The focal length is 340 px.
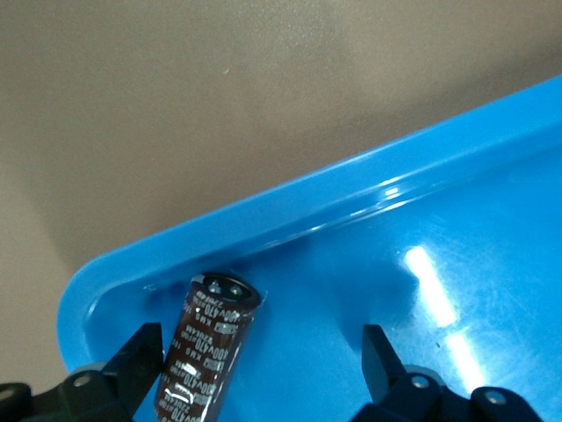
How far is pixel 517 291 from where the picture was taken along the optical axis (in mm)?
140

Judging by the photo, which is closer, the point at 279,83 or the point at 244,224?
the point at 244,224

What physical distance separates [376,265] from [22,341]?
187 millimetres

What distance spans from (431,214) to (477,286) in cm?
3.6

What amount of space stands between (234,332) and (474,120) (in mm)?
112

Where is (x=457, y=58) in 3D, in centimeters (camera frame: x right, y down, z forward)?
(6.9, -6.2, 13.4)

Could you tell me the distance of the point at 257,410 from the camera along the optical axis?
0.531 ft

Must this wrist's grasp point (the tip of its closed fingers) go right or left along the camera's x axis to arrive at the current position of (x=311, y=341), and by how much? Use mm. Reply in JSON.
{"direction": "right", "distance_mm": 23}

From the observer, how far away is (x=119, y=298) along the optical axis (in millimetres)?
139

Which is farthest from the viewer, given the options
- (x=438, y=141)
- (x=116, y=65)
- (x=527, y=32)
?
(x=116, y=65)

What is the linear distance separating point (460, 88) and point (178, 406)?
0.172 m

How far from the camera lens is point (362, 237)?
14.5cm

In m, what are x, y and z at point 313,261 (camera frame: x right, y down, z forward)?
(0.013, 0.020, 0.149)

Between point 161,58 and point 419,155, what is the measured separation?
0.385 feet

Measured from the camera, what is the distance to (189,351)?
5.28 inches

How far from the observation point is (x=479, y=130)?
0.106 m

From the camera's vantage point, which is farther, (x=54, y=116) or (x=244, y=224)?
(x=54, y=116)

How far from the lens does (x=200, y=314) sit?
0.430 feet

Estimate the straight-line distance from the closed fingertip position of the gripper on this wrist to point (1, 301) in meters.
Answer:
0.140

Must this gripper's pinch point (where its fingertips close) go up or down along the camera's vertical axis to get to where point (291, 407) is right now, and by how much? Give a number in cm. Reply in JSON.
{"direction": "down", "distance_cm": 2.9}

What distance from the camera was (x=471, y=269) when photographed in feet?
0.463

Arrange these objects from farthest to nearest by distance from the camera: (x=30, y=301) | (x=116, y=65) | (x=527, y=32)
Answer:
(x=30, y=301) > (x=116, y=65) > (x=527, y=32)

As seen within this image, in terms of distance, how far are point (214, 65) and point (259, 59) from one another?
0.020m

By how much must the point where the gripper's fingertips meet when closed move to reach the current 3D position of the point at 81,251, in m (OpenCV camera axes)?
(-0.090, -0.044, 0.003)

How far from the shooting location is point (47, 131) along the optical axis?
162 millimetres

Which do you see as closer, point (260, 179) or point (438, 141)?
point (438, 141)

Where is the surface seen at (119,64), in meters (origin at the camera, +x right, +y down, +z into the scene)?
(-0.074, -0.068, 0.153)
